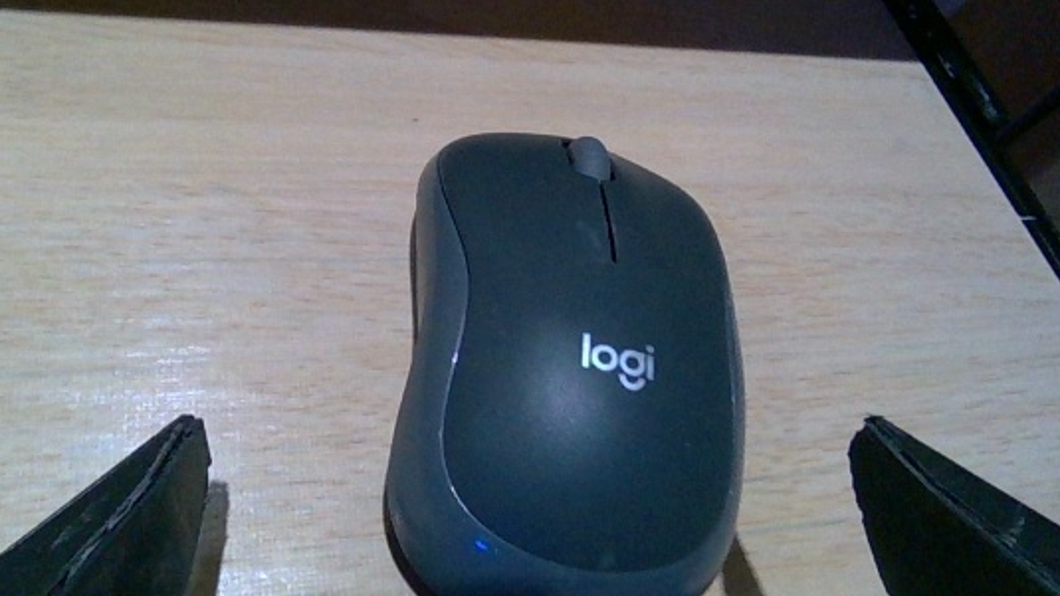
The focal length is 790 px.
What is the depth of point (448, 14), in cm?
19.7
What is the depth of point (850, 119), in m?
0.209
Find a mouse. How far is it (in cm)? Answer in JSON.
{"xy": [567, 383], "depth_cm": 10.9}
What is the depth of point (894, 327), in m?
0.172
